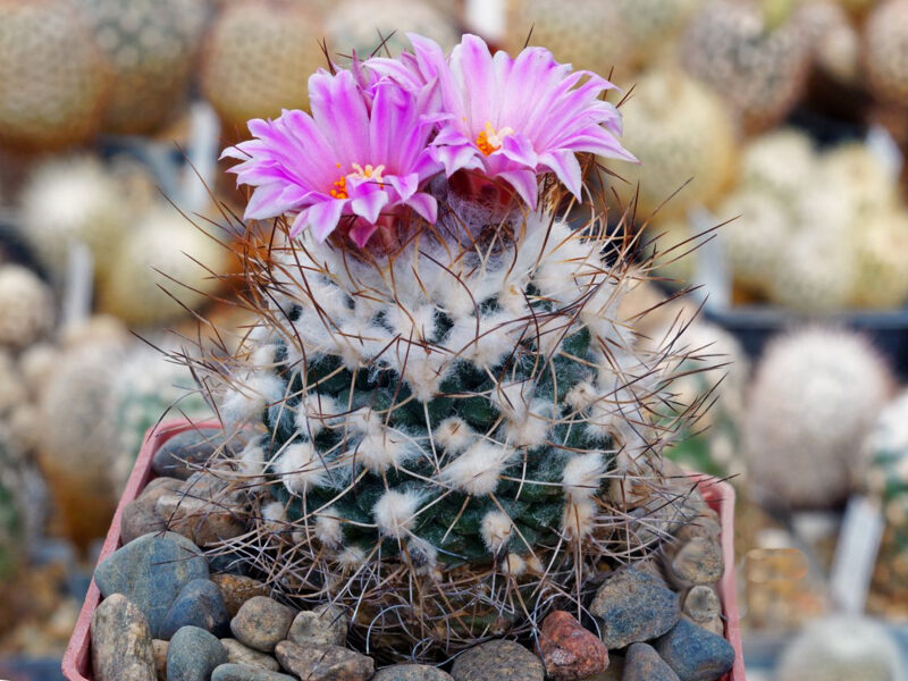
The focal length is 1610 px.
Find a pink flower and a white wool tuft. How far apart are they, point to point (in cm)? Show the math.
Pink flower: at (509, 111), depth ≈ 16.5 cm
White wool tuft: at (478, 468), depth ≈ 16.0 cm
Offset across the image ≈ 3.6 cm
Depth offset = 16.5 − 16.0 = 0.5 cm
Distance = √(offset across the image² + depth offset²) = √(3.6² + 0.5²) = 3.6 cm
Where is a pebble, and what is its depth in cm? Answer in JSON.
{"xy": [151, 573], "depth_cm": 16.9}
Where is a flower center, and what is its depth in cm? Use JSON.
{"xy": [358, 175], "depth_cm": 16.4}
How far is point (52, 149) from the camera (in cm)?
37.5
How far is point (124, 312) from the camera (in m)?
0.36
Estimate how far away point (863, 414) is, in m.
0.35
